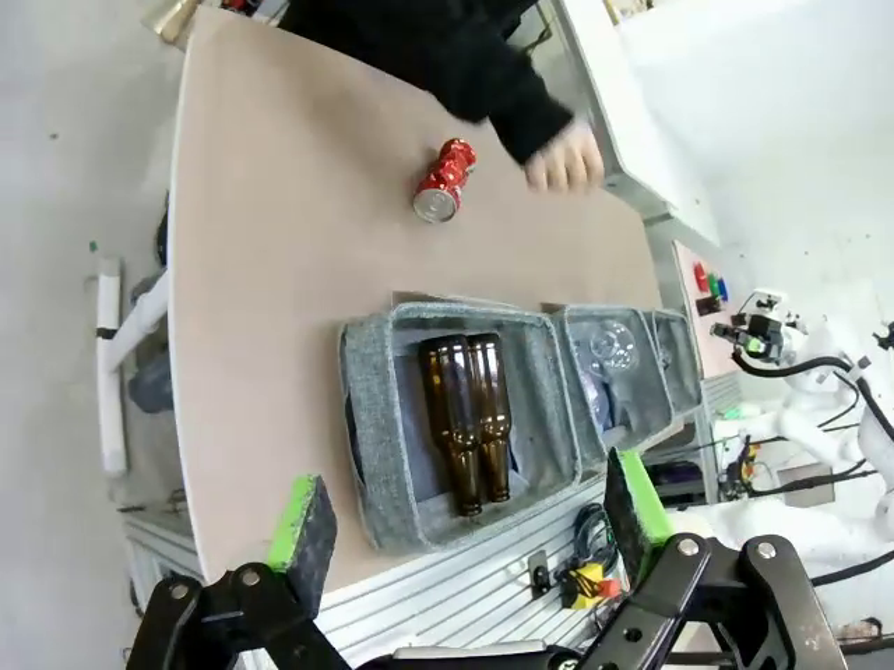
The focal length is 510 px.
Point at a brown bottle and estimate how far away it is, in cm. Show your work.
Location: (444, 356)
Endpoints: (442, 338), (471, 515)
Apparent size = sqrt((471 - 442)^2 + (515 - 338)^2) = 179 px
Real size: about 19.9 cm
Depth = focal length * real size / apparent size = 510 * 19.9 / 179 = 56.7 cm
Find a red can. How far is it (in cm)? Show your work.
Location: (436, 201)
Endpoints: (429, 171), (460, 189)
Apparent size = sqrt((460 - 429)^2 + (189 - 171)^2) = 36 px
Real size: about 4.5 cm
Depth = focal length * real size / apparent size = 510 * 4.5 / 36 = 63.8 cm
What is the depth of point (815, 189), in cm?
277.6
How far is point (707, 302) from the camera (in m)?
2.051
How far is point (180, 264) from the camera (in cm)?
37.5
